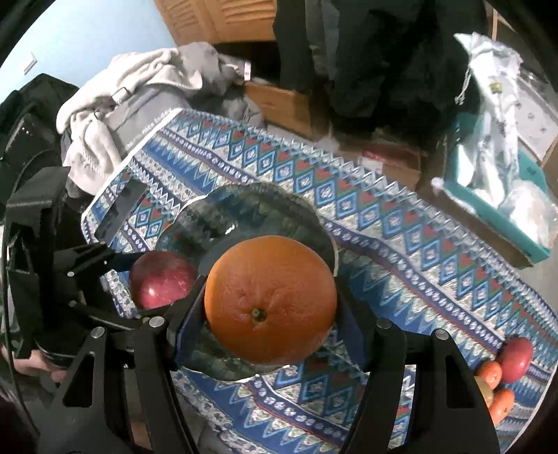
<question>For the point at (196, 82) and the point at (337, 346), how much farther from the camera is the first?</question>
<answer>32.0 cm</answer>
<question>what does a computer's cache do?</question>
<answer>It keeps frequently used data in fast storage so it can be accessed more quickly.</answer>
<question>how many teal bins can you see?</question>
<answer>Just one</answer>
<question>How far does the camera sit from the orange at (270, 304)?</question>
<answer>7.9 cm</answer>
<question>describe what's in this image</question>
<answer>A black gripper is over a big round orange fruit and a dark plate on a blue patterned cloth, with more fruit-like items around and clothes and a teal bin in the background.</answer>
